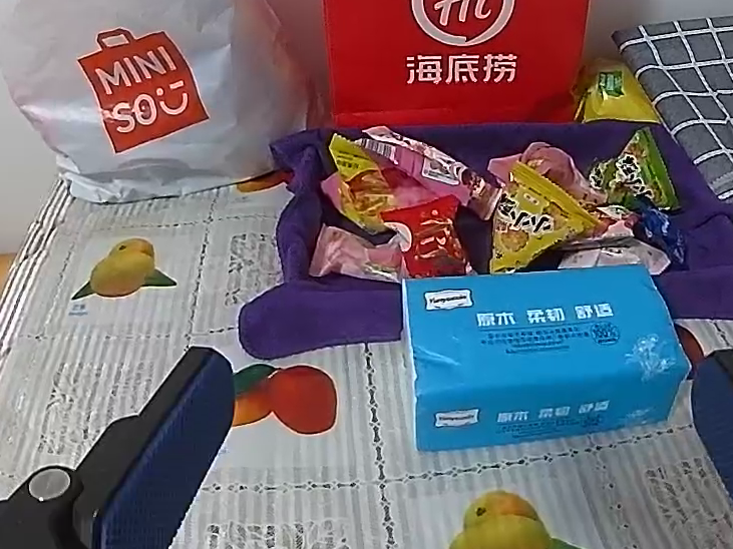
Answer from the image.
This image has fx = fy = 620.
(1) What's bigger in reality, the white plastic bag located at (135,40) or the blue box located at (565,352)?
[a] the blue box
[b] the white plastic bag
Solution: b
(2) Taking the white plastic bag located at (135,40) as the fixed target, in which direction, right or left, must the purple cloth located at (309,312) travel within the frame?
[a] right
[b] left
Solution: b
(3) The blue box located at (565,352) stays where it is. Does the white plastic bag located at (135,40) need to move up or down in the image to get there?
[a] up
[b] down
Solution: b
